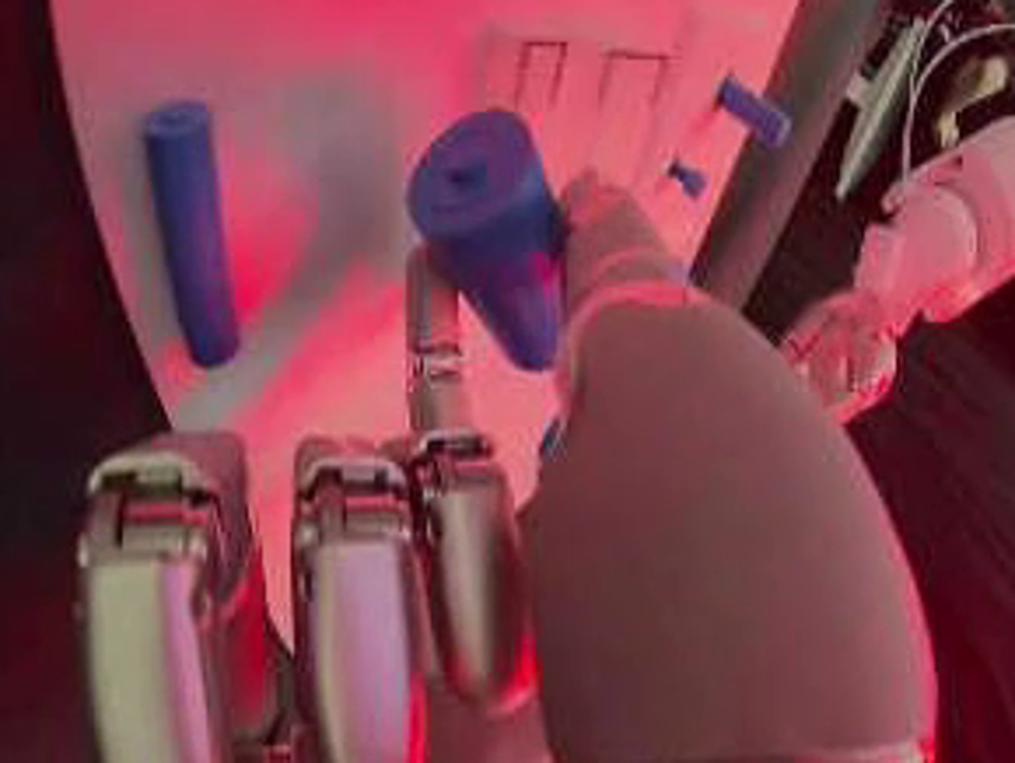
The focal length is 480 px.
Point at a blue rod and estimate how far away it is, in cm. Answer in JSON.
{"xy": [190, 229], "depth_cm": 8.0}
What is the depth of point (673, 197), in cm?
27.7
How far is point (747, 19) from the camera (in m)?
0.227
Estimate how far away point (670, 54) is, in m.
0.192
